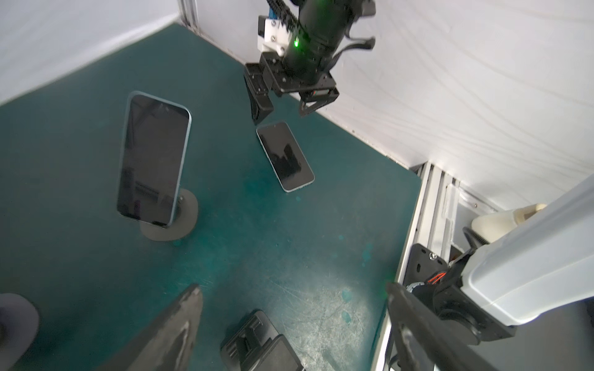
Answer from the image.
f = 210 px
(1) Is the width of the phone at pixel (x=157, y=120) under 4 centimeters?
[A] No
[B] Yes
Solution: [A] No
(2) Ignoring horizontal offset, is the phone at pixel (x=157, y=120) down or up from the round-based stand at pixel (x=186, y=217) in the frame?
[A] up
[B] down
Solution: [A] up
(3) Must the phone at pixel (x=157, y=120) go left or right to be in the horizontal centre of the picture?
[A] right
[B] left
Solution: [A] right
